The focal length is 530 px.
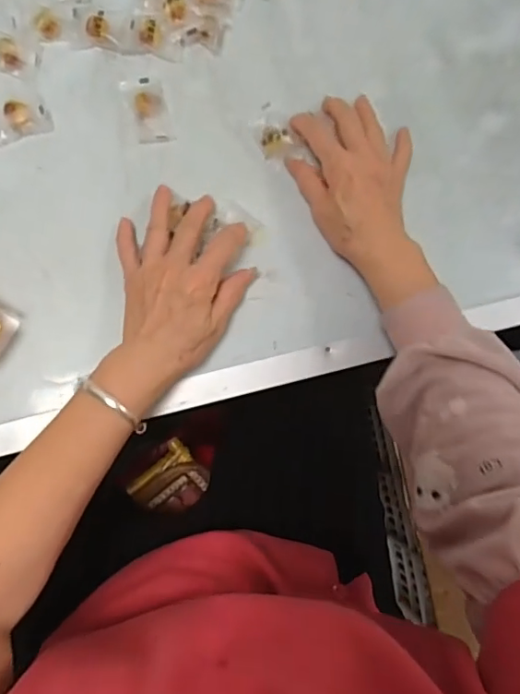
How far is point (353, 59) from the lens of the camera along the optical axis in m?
0.486

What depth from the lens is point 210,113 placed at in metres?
0.466

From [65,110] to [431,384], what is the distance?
37.6 cm

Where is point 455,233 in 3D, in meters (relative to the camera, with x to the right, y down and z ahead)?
(0.172, -0.100, 0.469)

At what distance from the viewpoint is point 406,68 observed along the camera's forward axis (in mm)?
487

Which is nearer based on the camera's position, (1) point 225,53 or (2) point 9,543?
(2) point 9,543

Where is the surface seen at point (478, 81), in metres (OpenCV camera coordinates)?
(0.198, -0.241, 0.492)

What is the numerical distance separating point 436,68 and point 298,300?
0.822ft

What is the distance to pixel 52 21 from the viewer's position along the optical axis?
458 millimetres

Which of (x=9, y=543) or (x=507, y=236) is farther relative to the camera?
(x=507, y=236)

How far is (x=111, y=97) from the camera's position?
45.8 cm

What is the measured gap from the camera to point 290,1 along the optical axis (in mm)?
490

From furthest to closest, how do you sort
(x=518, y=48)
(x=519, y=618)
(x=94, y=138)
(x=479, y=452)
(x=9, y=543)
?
(x=518, y=48) → (x=94, y=138) → (x=479, y=452) → (x=9, y=543) → (x=519, y=618)

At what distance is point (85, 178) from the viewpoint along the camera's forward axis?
1.468ft

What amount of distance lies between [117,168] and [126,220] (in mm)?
47

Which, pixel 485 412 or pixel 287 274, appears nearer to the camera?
pixel 485 412

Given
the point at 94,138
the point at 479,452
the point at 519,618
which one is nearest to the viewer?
the point at 519,618

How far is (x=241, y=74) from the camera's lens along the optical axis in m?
0.475

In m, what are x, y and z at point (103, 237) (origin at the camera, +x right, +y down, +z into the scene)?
(-0.130, -0.091, 0.441)

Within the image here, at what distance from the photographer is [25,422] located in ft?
1.375

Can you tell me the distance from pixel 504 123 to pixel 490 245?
0.388ft

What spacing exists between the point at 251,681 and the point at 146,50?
0.481 m

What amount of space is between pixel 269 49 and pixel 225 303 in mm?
241
